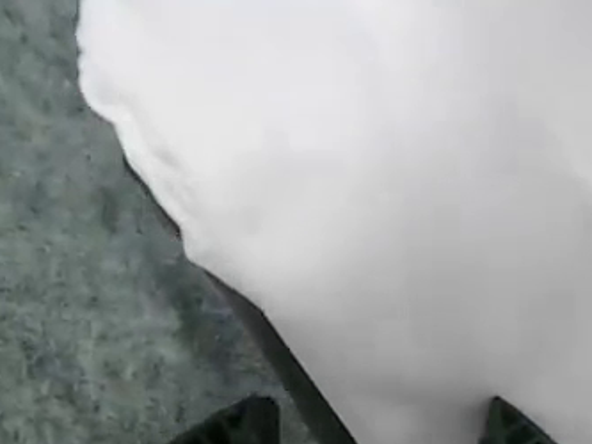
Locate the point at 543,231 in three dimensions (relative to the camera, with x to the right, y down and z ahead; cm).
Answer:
(4.1, 0.2, 13.0)

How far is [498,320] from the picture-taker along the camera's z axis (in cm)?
13.5

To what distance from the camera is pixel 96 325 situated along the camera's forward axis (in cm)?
17.5

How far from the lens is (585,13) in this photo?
12.4 cm

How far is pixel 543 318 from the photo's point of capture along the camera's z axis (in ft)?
0.44

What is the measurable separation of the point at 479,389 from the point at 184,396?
2.68 inches

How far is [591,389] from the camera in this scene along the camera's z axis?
0.425ft

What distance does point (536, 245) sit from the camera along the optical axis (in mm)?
131

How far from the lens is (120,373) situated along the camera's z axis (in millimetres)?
174

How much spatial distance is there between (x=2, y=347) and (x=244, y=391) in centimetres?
5.3

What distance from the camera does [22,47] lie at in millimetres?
177

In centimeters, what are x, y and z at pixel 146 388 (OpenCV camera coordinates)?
(-3.3, 3.6, 17.4)

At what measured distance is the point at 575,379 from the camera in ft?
0.43

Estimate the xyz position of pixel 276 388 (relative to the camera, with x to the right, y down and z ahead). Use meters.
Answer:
(-0.004, 0.037, 0.175)
